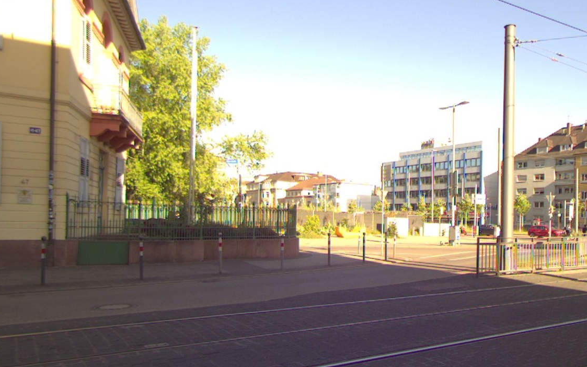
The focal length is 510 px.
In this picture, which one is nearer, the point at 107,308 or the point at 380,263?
the point at 107,308

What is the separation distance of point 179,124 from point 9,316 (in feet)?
152

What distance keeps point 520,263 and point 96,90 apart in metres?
15.1

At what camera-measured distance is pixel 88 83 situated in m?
17.4

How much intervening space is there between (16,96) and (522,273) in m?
13.7

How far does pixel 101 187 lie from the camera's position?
20.3 meters

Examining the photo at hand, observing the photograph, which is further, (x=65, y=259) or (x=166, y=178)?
(x=166, y=178)

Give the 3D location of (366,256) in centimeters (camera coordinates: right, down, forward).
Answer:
(262, 251, 1800)

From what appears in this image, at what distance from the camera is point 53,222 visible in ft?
48.3

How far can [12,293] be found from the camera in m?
10.1

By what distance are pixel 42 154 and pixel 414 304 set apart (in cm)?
1106

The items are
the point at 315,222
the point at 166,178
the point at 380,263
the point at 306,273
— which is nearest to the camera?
the point at 306,273

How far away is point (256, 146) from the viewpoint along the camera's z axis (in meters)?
63.8

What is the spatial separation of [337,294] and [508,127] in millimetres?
7361

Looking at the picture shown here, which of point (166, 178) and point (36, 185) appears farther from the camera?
point (166, 178)

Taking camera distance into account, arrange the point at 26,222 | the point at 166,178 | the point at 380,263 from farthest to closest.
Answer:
the point at 166,178
the point at 380,263
the point at 26,222

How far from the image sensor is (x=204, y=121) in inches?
2098

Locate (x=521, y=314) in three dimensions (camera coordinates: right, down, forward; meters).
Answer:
(3.35, 1.84, 7.11)

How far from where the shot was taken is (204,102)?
53.5 m

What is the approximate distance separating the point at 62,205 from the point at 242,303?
28.6ft

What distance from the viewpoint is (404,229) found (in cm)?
5529

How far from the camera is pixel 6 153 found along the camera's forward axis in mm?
14358

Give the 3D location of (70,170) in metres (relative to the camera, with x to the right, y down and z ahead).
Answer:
(-6.31, -0.31, 15.79)
